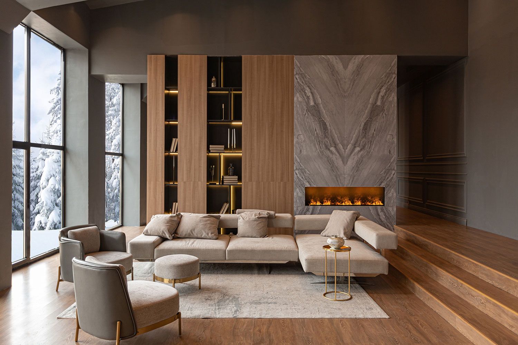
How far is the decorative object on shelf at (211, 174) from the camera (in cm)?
668.4
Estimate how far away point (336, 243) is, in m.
4.027
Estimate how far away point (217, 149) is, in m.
6.469
